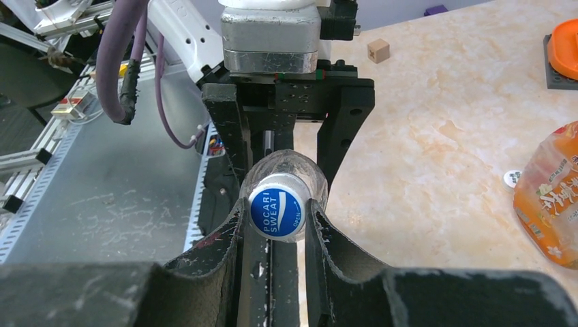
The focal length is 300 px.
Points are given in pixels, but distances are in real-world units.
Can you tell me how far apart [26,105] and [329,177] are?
222.0cm

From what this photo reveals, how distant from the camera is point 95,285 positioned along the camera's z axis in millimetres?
32

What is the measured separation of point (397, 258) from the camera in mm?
355

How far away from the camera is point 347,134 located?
20.2 cm

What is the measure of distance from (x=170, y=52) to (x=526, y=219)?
781mm

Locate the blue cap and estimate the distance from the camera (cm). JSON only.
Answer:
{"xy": [276, 213], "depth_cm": 13.8}

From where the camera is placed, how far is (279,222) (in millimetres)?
139

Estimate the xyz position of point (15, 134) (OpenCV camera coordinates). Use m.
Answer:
(-2.089, -0.235, 2.222)

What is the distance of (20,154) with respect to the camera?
63.4 cm

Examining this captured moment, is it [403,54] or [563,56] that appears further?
[403,54]

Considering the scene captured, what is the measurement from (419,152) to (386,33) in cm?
32.8

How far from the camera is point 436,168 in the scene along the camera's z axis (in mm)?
412

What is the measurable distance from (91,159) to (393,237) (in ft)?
1.968

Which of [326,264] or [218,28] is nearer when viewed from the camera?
[326,264]

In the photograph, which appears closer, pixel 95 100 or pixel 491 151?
pixel 491 151

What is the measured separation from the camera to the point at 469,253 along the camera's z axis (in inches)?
13.33

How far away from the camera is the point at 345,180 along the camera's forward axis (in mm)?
438

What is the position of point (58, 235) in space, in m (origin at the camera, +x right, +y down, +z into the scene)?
(-0.400, 0.121, 0.504)
